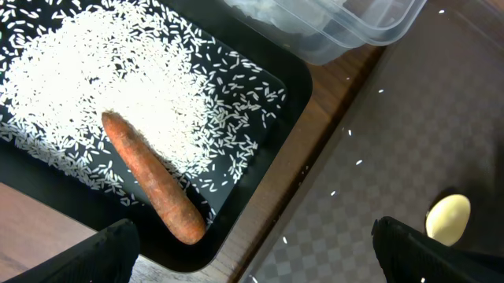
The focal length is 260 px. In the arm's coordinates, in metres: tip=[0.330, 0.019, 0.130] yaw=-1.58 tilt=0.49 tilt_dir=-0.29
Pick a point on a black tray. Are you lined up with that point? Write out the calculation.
Black tray: pixel (236, 208)
Spot straight below the gripper: (230, 180)
Error right in the picture ≈ 0.004 m
Error up in the picture ≈ -0.020 m
Picture right, in the arm's axes = (cos(yaw), sin(yaw)) = (cos(-1.58), sin(-1.58)) = (-0.009, -1.000)
Picture up, in the arm's axes = (-sin(yaw), cos(yaw)) = (1.000, -0.009)
Move = error right × picture right + error up × picture up = 0.004 × (-0.009, -1.000) + (-0.020) × (1.000, -0.009) = (-0.020, -0.004) m
Goal = tip + move = (0.330, 0.019) + (-0.020, -0.004) = (0.310, 0.015) m
Distance to move = √((-0.020)² + (-0.004)²) = 0.02040 m
Lined up (within 0.02 m)? 0.02040 ≥ 0.02, so no
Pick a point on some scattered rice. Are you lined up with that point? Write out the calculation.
Scattered rice: pixel (94, 71)
Spot straight below the gripper: (230, 180)
Error right in the picture ≈ -0.116 m
Error up in the picture ≈ 0.093 m
Picture right, in the arm's axes = (cos(yaw), sin(yaw)) = (cos(-1.58), sin(-1.58)) = (-0.009, -1.000)
Picture up, in the arm's axes = (-sin(yaw), cos(yaw)) = (1.000, -0.009)
Move = error right × picture right + error up × picture up = -0.116 × (-0.009, -1.000) + 0.093 × (1.000, -0.009) = (0.094, 0.115) m
Goal = tip + move = (0.330, 0.019) + (0.094, 0.115) = (0.424, 0.134) m
Distance to move = √(0.094² + 0.115²) = 0.149 m
Lined up (within 0.02 m)? 0.149 ≥ 0.02, so no
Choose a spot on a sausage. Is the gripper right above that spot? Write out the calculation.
Sausage: pixel (153, 179)
Spot straight below the gripper: (230, 180)
Error right in the picture ≈ -0.061 m
Error up in the picture ≈ 0.004 m
Picture right, in the arm's axes = (cos(yaw), sin(yaw)) = (cos(-1.58), sin(-1.58)) = (-0.009, -1.000)
Picture up, in the arm's axes = (-sin(yaw), cos(yaw)) = (1.000, -0.009)
Move = error right × picture right + error up × picture up = -0.061 × (-0.009, -1.000) + 0.004 × (1.000, -0.009) = (0.005, 0.061) m
Goal = tip + move = (0.330, 0.019) + (0.005, 0.061) = (0.335, 0.080) m
Distance to move = √(0.005² + 0.061²) = 0.061 m
Lined up (within 0.02 m)? 0.061 ≥ 0.02, so no
